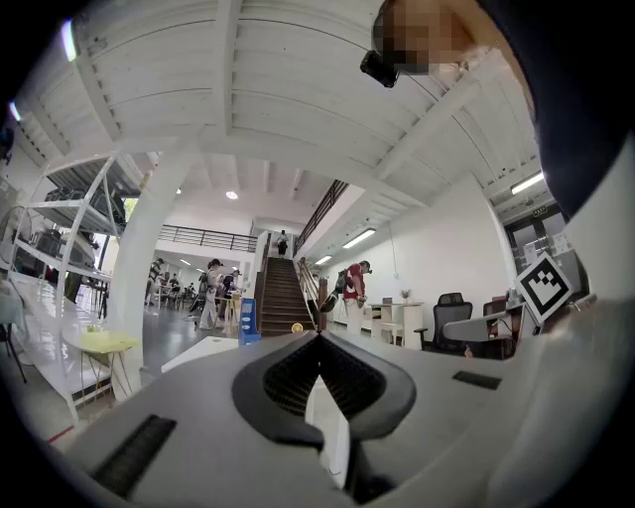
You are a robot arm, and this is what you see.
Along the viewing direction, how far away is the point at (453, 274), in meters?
1.83
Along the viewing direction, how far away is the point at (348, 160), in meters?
1.81
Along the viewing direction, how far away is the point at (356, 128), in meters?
1.42
